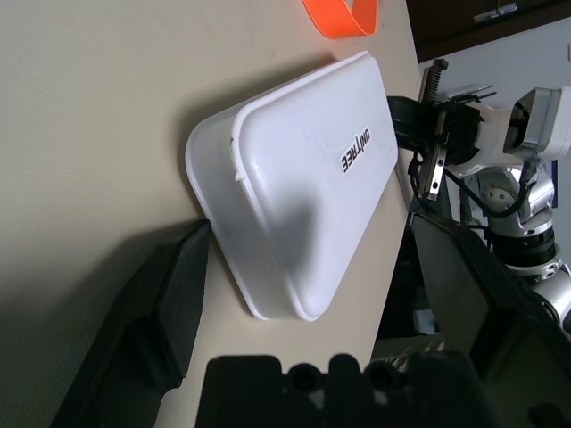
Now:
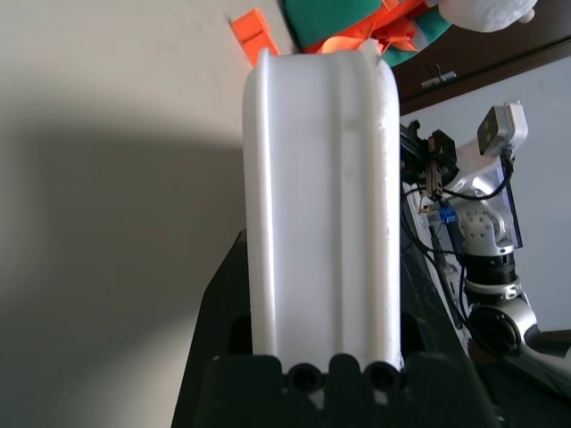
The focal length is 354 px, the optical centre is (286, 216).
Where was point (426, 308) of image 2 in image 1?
on the gripper
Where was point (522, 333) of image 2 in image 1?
[560, 315]
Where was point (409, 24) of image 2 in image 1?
out of view
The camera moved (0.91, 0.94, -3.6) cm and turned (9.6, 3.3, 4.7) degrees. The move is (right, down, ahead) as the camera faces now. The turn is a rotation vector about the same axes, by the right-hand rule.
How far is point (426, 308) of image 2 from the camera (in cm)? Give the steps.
Same point in image 1: it moves with the camera, so can't triangulate
Depth by eye ≈ 8.1 cm
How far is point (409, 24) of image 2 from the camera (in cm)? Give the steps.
Same point in image 1: out of view, so can't triangulate
Depth by eye ≈ 41.8 cm
